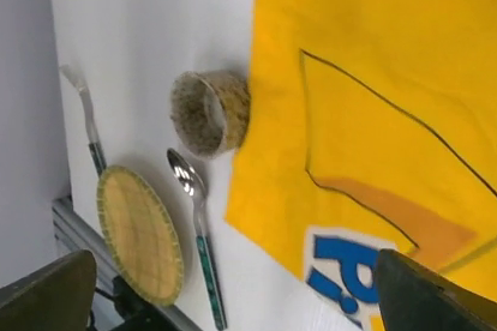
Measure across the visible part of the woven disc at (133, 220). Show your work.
Actual span: about 17.6 cm
Endpoints: (111, 167), (169, 303)
Apparent span = sqrt((169 - 111)^2 + (303 - 167)^2) = 148 px
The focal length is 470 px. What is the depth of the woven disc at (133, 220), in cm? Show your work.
Distance = focal length * actual span / apparent span = 470 * 17.6 / 148 = 55.9 cm
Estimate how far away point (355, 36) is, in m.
0.294
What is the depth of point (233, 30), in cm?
37.2
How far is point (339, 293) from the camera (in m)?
0.375
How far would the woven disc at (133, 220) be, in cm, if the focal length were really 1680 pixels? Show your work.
Distance = focal length * actual span / apparent span = 1680 * 17.6 / 148 = 199.8 cm
